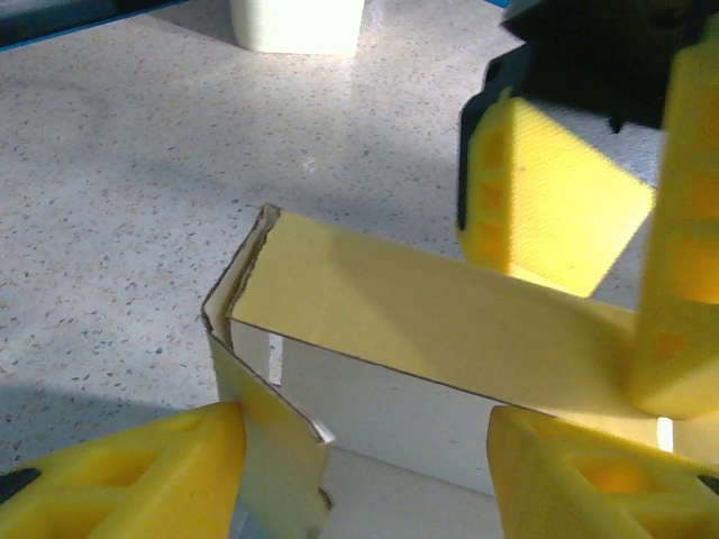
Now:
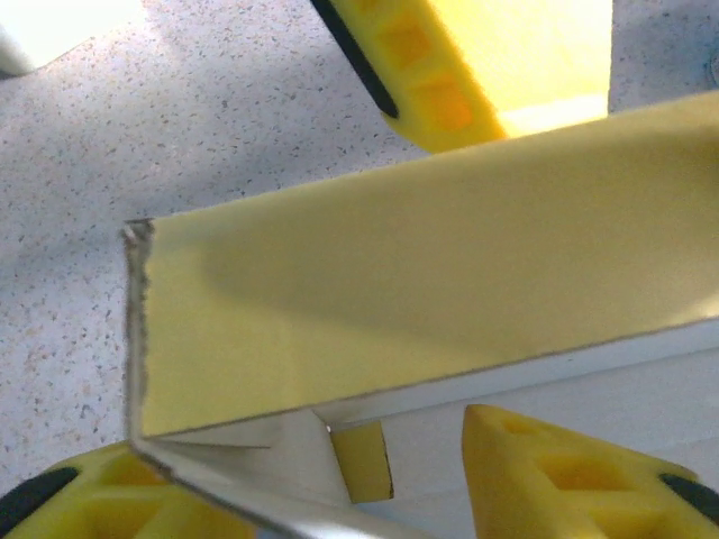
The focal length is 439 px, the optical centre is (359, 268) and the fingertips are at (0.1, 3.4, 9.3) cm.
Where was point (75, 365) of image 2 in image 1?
[146, 252]
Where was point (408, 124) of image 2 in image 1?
[466, 238]
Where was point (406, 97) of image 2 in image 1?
[474, 224]
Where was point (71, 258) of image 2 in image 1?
[193, 183]
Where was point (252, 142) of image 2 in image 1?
[367, 190]
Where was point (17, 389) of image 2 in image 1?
[99, 241]
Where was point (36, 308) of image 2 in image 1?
[148, 198]
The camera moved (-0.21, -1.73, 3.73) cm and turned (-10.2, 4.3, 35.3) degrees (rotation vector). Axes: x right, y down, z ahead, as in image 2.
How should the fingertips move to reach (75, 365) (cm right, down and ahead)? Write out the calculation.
Match in image 1: (146, 252)
Lens distortion: small
Corrected for the turn = (146, 252) rotated by (10.2, -4.3, -35.3) degrees = (114, 317)
Shift in y = 317 - 365 = -48 px
Pixels from centre = 317 - 268 = 49 px
Depth = (focal length × move down - pixels from centre × move ahead) / shift = (439 × (-1.73) - 49 × 3.73) / (-48) = (-759.47 - 182.77) / (-48) = -942.24 / (-48) = 19.6 cm
Right of the camera = (x - centre x) × depth / focal length = (75 - 359) × 19.6 / 439 = -12.7 cm
Down from the camera = (y - centre y) × depth / focal length = (365 - 268) × 19.6 / 439 = 4.3 cm
Offset = (right, down, depth) - fingertips = (-12.7, 4.3, 19.6) - (0.1, 3.4, 9.3) = (-12.8, 0.9, 10.3) cm
Between the fingers? no
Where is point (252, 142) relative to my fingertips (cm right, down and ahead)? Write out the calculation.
Match in image 1: (367, 190)
Lens distortion: small, but there's too little parallax to triangulate reliably
Estimated depth ≈ 25.3 cm
Right of the camera = (x - centre x) × depth / focal length = (252 - 359) × 25.3 / 439 = -6.2 cm
Down from the camera = (y - centre y) × depth / focal length = (142 - 268) × 25.3 / 439 = -7.3 cm
Offset = (right, down, depth) - fingertips = (-6.2, -7.3, 25.3) - (0.1, 3.4, 9.3) = (-6.3, -10.7, 16.0) cm
Between the fingers? no
